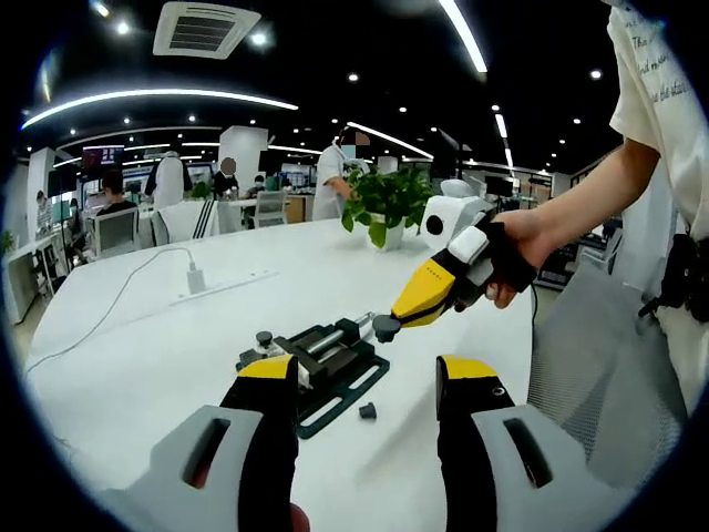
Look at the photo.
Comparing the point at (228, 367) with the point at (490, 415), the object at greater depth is the point at (228, 367).
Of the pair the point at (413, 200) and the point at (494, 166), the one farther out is the point at (494, 166).
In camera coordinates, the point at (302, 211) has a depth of 4320 mm.
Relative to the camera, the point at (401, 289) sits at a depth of 515 mm.
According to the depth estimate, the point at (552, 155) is 4023 mm from the camera.
